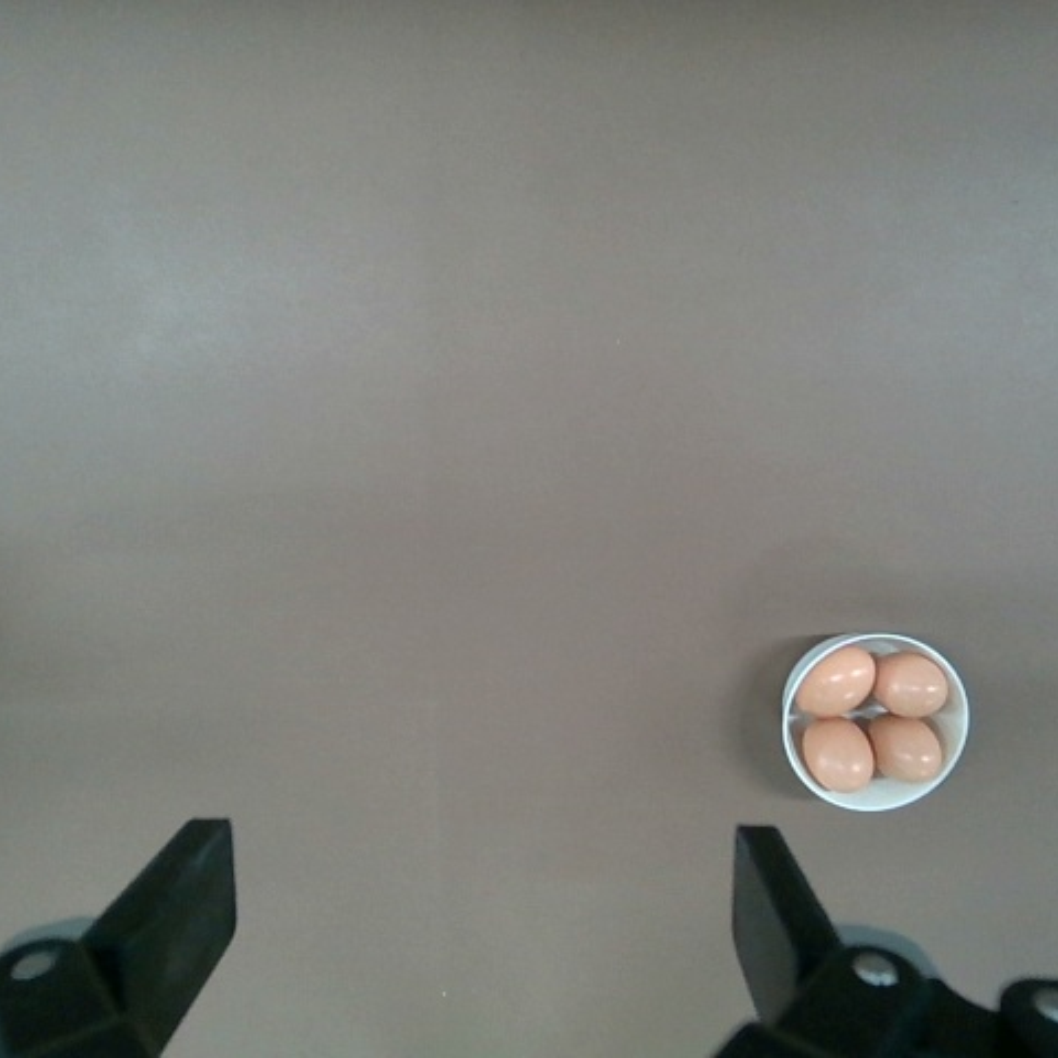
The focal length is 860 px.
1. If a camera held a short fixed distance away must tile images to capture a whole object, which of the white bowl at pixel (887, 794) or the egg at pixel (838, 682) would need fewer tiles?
The egg.
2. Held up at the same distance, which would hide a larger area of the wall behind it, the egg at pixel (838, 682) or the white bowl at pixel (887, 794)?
The white bowl.
